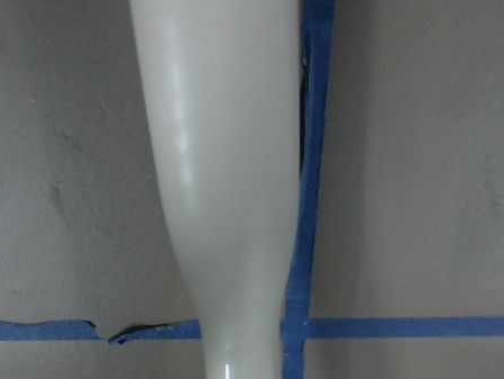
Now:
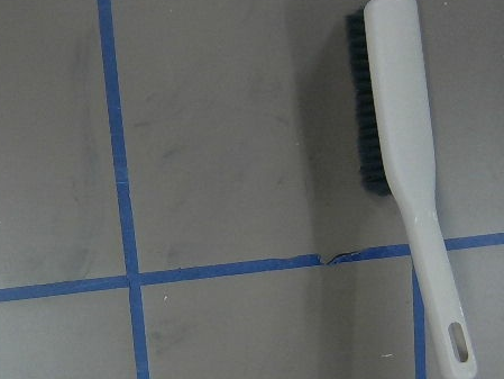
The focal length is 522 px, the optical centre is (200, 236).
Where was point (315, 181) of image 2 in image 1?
[77, 186]
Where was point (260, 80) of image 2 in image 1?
out of view
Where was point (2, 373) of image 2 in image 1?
out of view
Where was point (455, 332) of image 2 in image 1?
out of view
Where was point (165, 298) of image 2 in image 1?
out of view
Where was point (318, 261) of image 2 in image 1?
[88, 333]
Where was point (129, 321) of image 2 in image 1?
out of view
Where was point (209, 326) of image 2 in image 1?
out of view
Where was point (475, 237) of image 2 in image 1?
[422, 321]
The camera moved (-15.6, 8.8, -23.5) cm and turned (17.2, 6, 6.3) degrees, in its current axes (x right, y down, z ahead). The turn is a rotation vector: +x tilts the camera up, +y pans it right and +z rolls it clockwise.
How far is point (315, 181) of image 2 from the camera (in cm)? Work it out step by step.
In image 1: (77, 186)
Lens distortion: small
Corrected for the turn = (77, 186) rotated by (-17.2, -6, -6.3) degrees = (18, 363)
Shift in x = 18 - 315 = -297 px
Pixels from centre = 18 - 200 = -182 px
Depth = (focal length * move right - pixels from centre * move ahead) / shift = (522 * (-15.6) - (-182) * (-23.5)) / (-297) = (-8143.2 - 4277) / (-297) = -12420.2 / (-297) = 41.8 cm
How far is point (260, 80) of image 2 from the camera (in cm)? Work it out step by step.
In image 1: out of view, so can't triangulate
Depth ~ 40.2 cm
